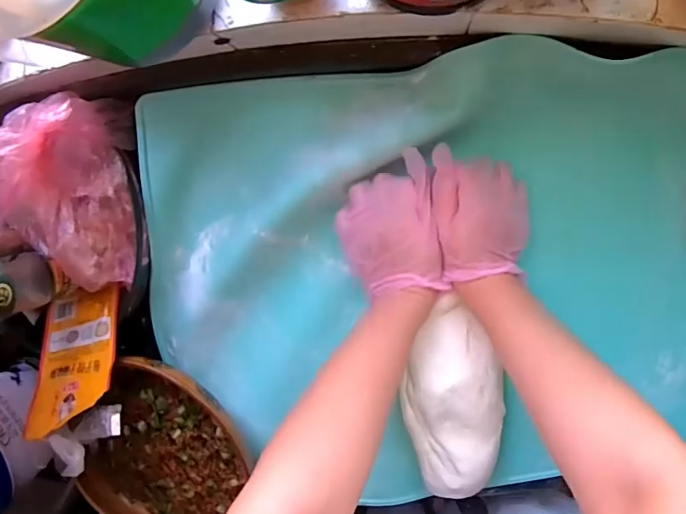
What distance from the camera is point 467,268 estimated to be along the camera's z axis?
1.422 ft

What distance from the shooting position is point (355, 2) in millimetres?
358

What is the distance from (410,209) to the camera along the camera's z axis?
0.445m

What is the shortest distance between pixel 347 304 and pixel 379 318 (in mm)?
105

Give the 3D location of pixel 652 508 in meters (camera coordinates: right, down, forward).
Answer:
(0.184, 0.156, 0.250)

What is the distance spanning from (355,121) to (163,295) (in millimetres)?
270

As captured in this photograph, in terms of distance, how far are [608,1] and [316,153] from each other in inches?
10.93

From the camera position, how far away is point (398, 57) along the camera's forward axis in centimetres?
44.1

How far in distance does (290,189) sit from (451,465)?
0.310m

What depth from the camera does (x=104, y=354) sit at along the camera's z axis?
1.558 ft

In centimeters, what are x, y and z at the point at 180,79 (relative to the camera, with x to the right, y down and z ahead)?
(-16.3, -17.1, 46.8)

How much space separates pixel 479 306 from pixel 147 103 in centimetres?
38.2

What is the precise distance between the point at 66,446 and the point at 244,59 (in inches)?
14.81

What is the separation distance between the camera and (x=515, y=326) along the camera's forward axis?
1.253ft

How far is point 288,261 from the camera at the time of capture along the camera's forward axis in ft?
1.699

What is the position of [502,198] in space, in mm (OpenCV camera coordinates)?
(139, -53, 443)

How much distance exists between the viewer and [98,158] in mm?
455

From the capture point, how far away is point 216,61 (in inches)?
17.77
